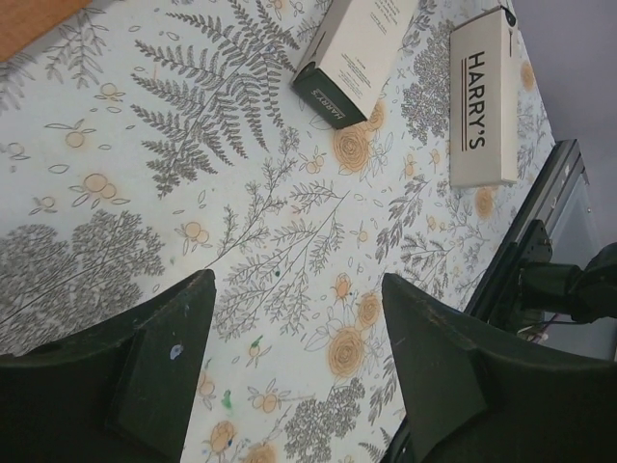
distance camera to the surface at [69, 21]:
196 millimeters.
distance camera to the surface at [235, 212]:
253 millimeters.
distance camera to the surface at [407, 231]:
360 millimeters.
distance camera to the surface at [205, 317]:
139 millimeters.
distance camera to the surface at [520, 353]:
72 millimeters.
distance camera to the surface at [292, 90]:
280 millimeters.
